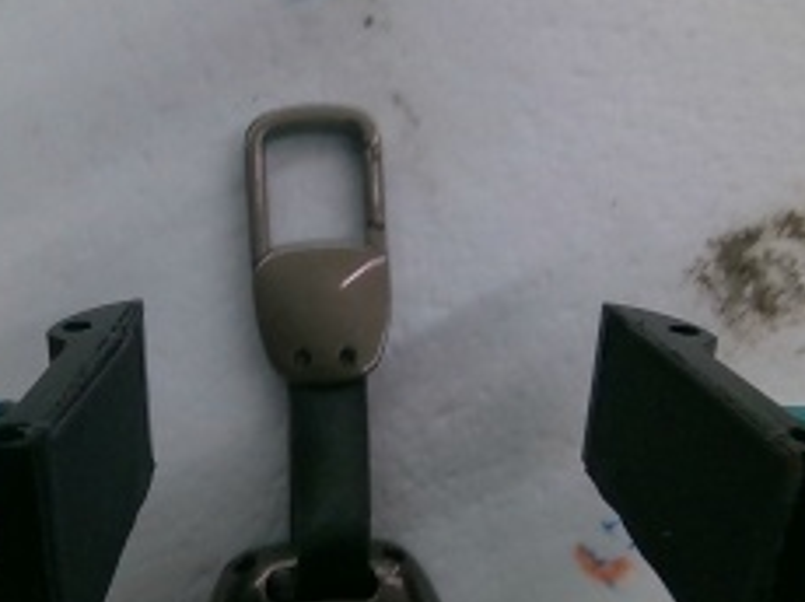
If you packed items into a bag while scanning the picture left to right, would the stain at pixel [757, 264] go in after the grey metal key clip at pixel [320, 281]? Format: JSON
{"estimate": "yes"}
Hauling the grey metal key clip over to the stain, which side of the grey metal key clip is the leading side, right or left? Format: JSON
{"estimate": "right"}
